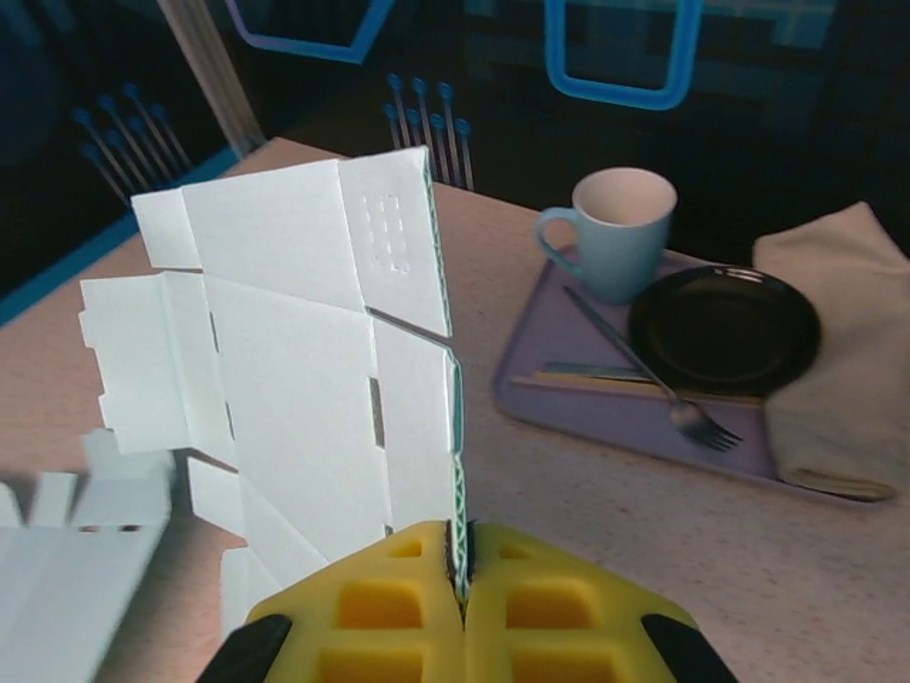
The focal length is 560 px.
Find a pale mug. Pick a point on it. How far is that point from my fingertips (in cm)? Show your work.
Where the fingertips would meet: pixel (465, 554), depth ≈ 9.3 cm
Pale mug: pixel (620, 212), depth ≈ 49.9 cm
Forward = object depth − fingertip depth = 49.9 − 9.3 = 40.6 cm
Right of the fingertips ≈ 14.6 cm
Down from the fingertips ≈ -15.5 cm
Straight-line distance = √(forward² + right² + down²) = √(40.6² + 14.6² + (-15.5)²) = 45.8 cm
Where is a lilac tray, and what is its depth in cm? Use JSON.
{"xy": [550, 330], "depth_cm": 52.2}
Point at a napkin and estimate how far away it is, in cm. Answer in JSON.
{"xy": [839, 426], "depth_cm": 39.2}
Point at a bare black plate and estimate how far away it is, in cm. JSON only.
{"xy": [728, 330], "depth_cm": 47.5}
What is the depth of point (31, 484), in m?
0.50
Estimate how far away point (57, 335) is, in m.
0.63
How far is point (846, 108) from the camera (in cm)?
40.6
